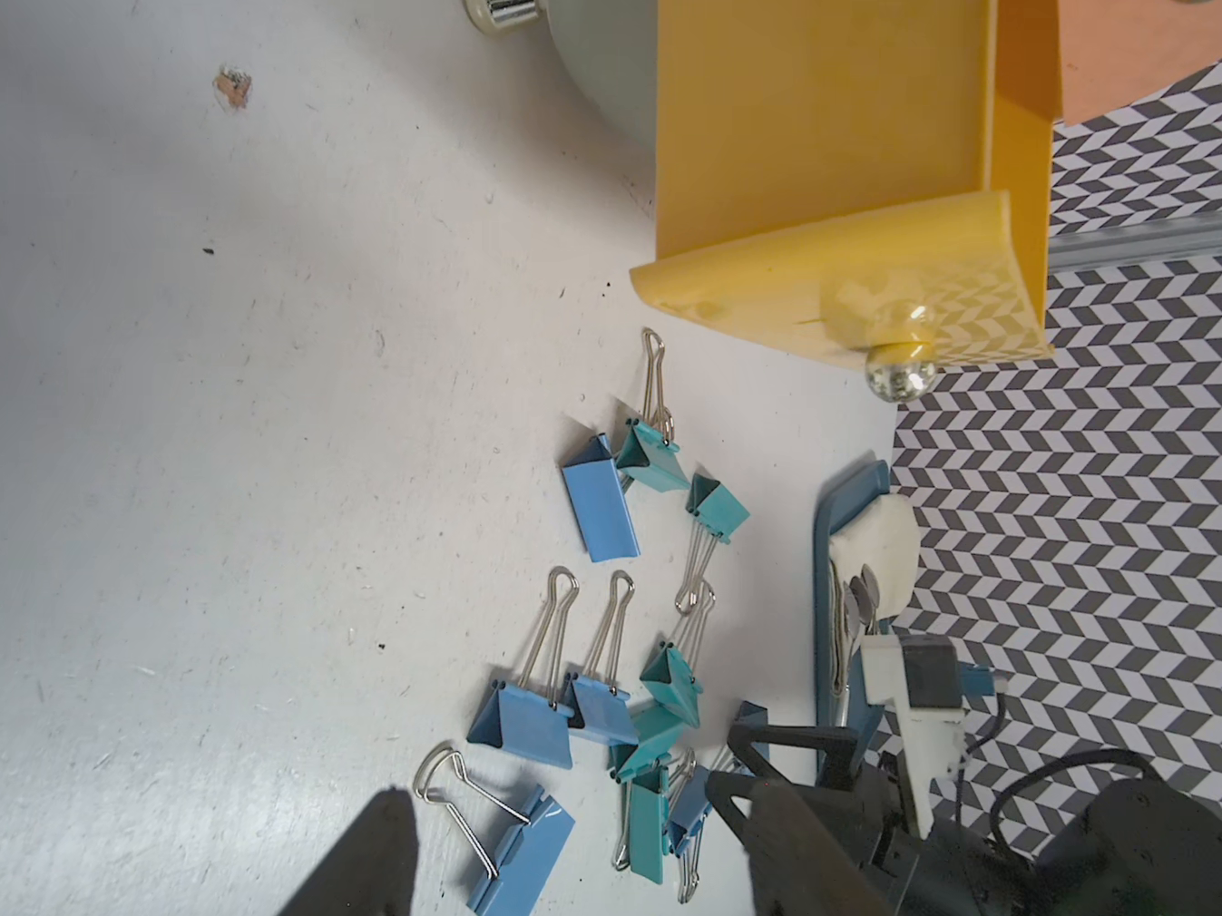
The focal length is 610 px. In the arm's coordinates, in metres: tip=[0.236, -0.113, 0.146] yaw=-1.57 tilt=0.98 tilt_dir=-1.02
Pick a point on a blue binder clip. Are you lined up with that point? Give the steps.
Blue binder clip: pixel (523, 721)
Where the gripper would land, going straight down: (206, 639)
Error right in the image ≈ 0.120 m
Error up in the image ≈ -0.059 m
Image right, in the arm's axes = (cos(yaw), sin(yaw)) = (cos(-1.57), sin(-1.57)) = (0.001, -1.000)
Image up, in the arm's axes = (-sin(yaw), cos(yaw)) = (1.000, 0.001)
Move = error right * image right + error up * image up = 0.120 * (0.001, -1.000) + (-0.059) * (1.000, 0.001) = (-0.059, -0.120) m
Goal = tip + move = (0.236, -0.113) + (-0.059, -0.120) = (0.177, -0.233) m
Length of the move = sqrt((-0.059)^2 + (-0.120)^2) = 0.134 m
Lined up (within 0.02 m)? 0.134 >= 0.02, so no
